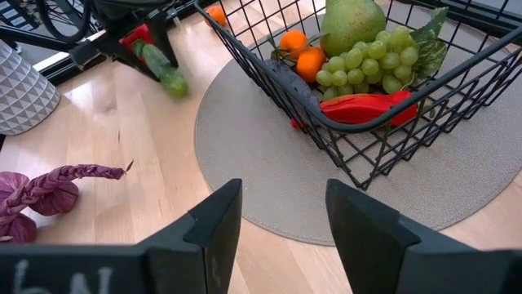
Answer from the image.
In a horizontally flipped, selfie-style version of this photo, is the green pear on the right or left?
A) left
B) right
A
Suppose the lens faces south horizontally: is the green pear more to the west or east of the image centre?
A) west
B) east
A
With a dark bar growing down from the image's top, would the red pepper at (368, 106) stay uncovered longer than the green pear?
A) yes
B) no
A
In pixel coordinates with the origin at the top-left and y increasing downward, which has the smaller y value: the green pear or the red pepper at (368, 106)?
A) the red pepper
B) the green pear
B
